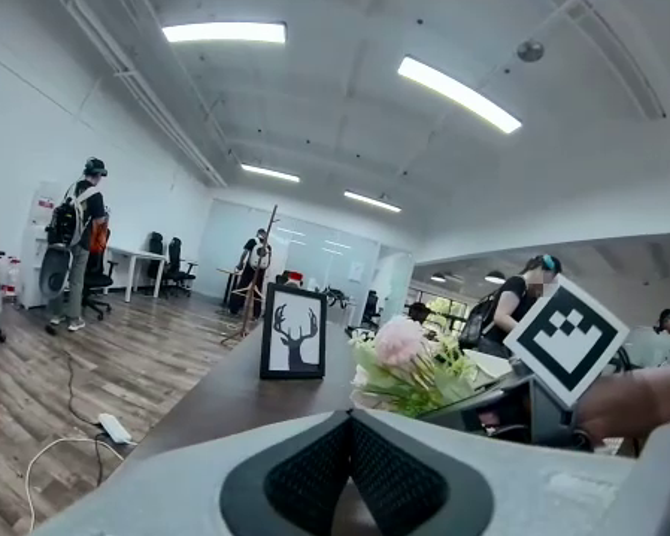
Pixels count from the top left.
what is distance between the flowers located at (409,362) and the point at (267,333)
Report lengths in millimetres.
343 millimetres
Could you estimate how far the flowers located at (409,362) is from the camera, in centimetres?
19.0 centimetres
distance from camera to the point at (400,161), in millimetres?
4317 millimetres
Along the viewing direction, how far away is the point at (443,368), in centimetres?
19.5 centimetres
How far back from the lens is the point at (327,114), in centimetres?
364.4 centimetres
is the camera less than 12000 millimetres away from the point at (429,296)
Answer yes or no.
yes
